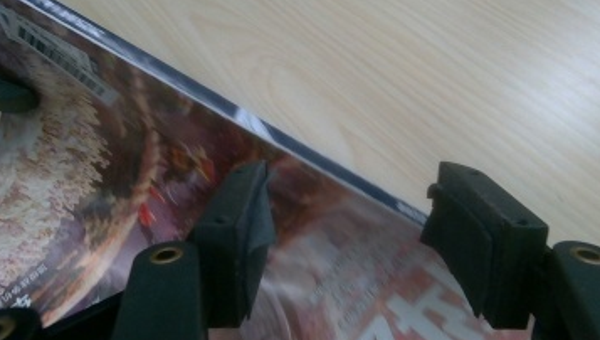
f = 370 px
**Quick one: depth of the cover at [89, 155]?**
0.191 m

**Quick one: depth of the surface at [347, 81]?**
0.247 m

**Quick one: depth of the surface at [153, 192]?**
0.191 m

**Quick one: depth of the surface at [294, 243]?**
0.174 m

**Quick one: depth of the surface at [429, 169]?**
0.210 m

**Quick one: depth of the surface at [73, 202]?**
0.198 m

